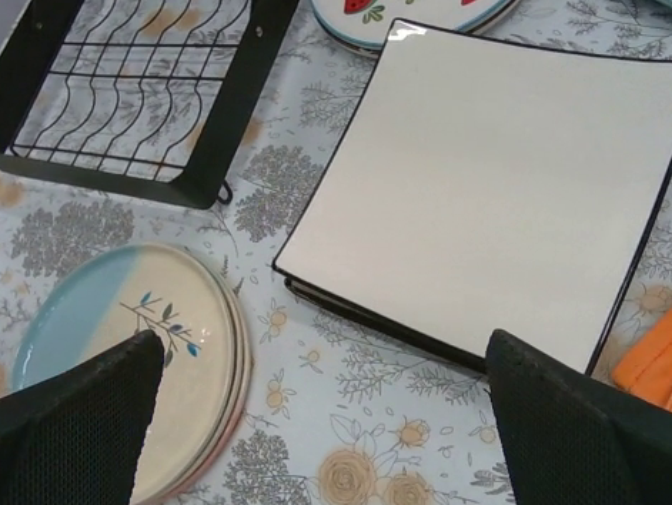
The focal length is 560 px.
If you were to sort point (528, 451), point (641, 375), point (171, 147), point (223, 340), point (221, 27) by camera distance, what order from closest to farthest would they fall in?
point (528, 451), point (641, 375), point (223, 340), point (171, 147), point (221, 27)

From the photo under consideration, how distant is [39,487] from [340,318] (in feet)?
1.08

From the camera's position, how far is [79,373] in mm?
108

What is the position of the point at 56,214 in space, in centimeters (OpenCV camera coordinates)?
(-28.0, -3.8, 55.6)

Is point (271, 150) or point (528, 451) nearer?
point (528, 451)

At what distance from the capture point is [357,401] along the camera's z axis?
38.3 cm

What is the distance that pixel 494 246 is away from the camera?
1.147 feet

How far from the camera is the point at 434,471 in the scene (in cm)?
35.0

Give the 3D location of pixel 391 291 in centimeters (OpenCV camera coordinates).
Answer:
(3.6, 2.5, 36.2)

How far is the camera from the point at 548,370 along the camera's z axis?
111 mm

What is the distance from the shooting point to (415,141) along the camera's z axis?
395 millimetres

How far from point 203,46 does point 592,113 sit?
1.254ft

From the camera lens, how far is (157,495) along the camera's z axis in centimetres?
39.0

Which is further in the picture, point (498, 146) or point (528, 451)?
point (498, 146)

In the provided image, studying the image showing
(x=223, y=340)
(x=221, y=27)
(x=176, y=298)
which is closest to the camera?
(x=223, y=340)

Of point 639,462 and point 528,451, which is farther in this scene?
point 528,451

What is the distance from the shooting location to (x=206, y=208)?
0.46 m

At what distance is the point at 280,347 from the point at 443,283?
5.40 inches

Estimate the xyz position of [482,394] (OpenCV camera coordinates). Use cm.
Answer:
(9.4, 9.1, 35.7)

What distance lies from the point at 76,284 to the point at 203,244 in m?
0.12

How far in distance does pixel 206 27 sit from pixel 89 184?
8.10 inches

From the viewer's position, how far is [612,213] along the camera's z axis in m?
0.33

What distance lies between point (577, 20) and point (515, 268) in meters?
0.22
